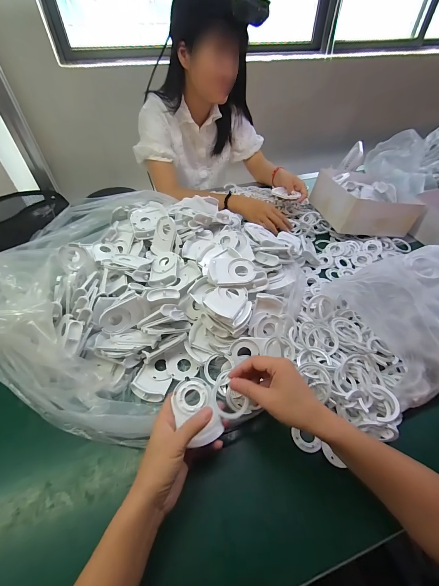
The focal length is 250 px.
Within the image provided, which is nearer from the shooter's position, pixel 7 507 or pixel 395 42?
pixel 7 507

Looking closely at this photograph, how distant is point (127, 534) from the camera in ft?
0.786

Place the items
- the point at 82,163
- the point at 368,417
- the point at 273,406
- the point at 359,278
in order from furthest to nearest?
the point at 82,163 → the point at 359,278 → the point at 368,417 → the point at 273,406

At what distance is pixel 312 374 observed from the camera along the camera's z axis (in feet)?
1.271

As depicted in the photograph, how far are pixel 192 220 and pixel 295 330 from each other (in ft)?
0.974

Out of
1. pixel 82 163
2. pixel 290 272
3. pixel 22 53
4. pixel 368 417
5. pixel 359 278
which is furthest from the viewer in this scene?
pixel 82 163

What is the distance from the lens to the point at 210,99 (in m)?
0.736

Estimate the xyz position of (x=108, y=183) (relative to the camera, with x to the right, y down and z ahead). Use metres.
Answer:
(-0.690, -0.683, 1.569)

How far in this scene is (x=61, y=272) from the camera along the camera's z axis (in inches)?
19.87

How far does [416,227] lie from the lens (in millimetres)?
668

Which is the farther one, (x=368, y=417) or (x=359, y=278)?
(x=359, y=278)

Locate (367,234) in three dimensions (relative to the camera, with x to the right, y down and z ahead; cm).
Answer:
(39.1, -15.4, 66.5)

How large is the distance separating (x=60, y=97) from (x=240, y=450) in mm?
1641

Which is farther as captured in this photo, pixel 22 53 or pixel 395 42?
pixel 395 42

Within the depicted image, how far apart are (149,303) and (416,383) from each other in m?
0.443

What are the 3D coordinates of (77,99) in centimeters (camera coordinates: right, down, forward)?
(-70.6, -95.8, 124.9)

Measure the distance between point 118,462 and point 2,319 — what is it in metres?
0.267

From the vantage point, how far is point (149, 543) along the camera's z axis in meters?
0.254

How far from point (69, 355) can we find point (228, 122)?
0.877 metres

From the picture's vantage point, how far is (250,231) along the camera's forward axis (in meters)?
0.559

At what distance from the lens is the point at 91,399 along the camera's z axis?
0.370m

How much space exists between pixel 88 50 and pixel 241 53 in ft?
3.029

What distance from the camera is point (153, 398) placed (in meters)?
0.405
